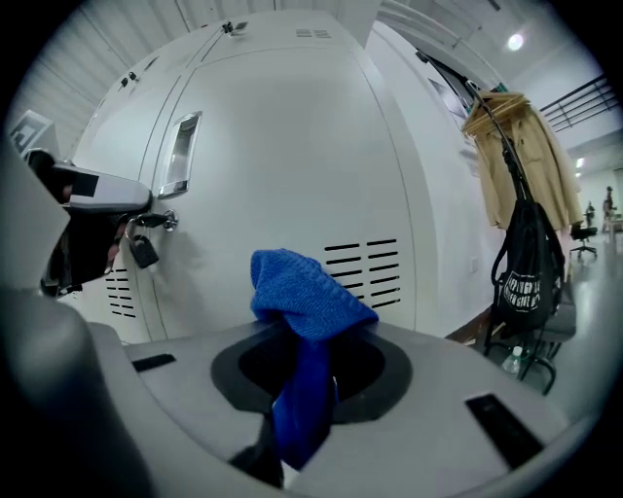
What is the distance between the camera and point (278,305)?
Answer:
8.7 cm.
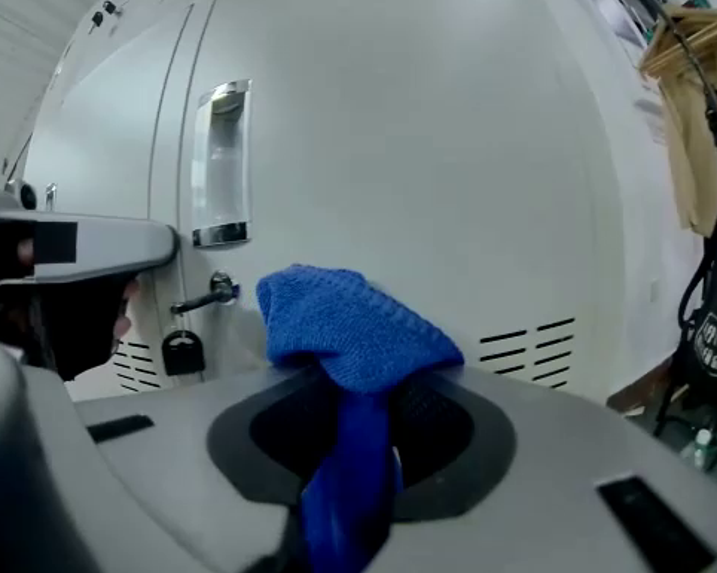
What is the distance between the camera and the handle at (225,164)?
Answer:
10.9 cm.
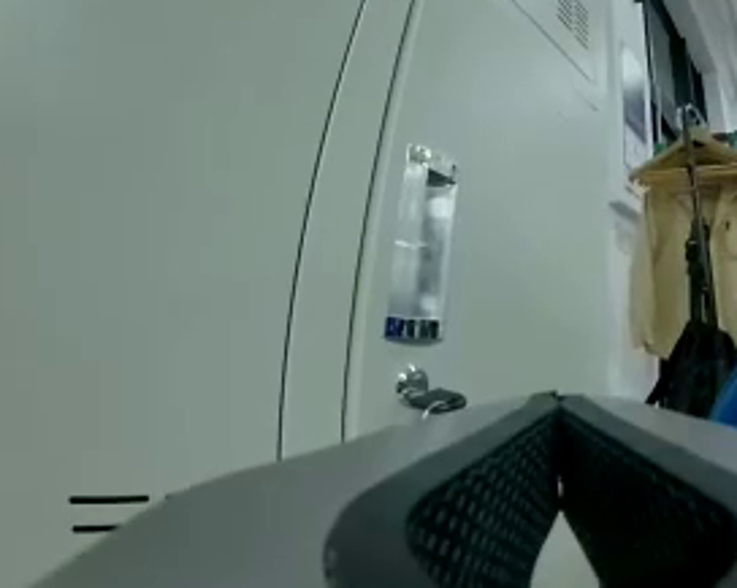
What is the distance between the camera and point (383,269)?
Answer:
22.7 cm.
